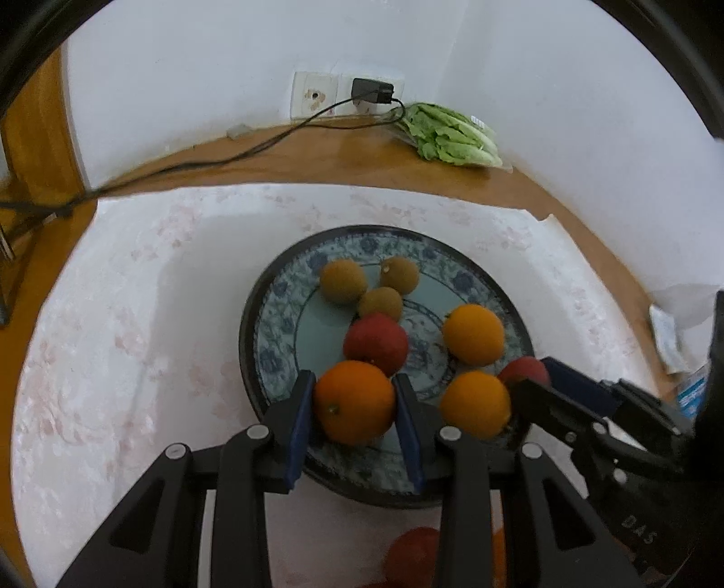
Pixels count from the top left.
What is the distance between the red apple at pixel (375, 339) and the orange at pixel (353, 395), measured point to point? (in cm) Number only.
3.2
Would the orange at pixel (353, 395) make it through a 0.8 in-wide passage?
No.
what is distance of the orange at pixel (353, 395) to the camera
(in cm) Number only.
10.1
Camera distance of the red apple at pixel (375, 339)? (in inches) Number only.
4.9
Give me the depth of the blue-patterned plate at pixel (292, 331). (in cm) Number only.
14.5
